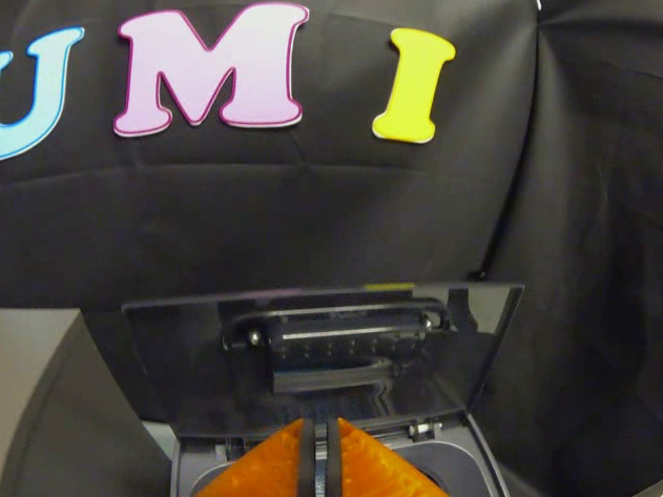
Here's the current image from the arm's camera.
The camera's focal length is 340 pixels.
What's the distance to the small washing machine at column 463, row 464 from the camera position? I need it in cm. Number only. 31.9
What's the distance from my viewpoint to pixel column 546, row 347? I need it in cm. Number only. 73.4
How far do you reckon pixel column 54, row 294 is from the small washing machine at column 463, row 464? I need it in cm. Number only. 84.9
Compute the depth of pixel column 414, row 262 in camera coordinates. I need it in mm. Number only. 823
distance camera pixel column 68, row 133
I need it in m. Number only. 0.467
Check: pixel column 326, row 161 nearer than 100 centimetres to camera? Yes
